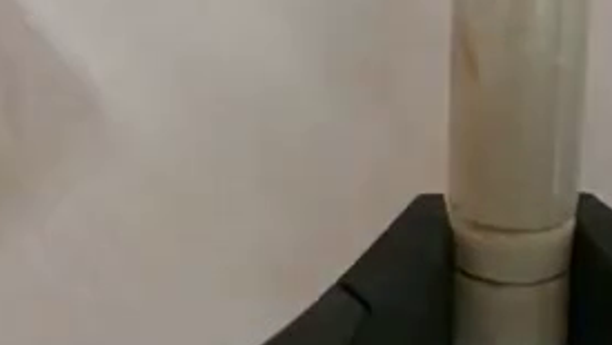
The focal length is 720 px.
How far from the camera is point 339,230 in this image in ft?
0.605

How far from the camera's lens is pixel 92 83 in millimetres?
184

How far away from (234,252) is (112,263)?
2.9cm

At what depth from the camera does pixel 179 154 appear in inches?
7.27

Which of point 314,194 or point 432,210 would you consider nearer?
point 432,210

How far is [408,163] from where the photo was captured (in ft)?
0.599

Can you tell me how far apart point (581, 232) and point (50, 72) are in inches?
5.54

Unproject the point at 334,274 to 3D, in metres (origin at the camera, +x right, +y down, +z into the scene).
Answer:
(0.008, 0.025, 0.185)

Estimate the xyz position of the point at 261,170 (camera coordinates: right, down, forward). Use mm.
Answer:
(-10, -1, 184)

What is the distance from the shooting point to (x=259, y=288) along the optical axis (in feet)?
0.611

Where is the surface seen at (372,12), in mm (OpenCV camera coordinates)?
(17, -41, 180)

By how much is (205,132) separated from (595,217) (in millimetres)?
114

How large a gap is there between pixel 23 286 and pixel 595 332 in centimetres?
14.7

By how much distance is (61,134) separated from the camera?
18.6 centimetres

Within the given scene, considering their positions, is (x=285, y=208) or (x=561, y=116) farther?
(x=285, y=208)

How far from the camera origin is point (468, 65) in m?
0.089

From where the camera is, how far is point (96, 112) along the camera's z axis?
18.5cm

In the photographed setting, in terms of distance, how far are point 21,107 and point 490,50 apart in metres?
0.134

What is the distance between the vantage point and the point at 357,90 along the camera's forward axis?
0.182 m

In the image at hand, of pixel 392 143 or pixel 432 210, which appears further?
pixel 392 143

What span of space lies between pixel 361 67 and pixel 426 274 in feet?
0.363
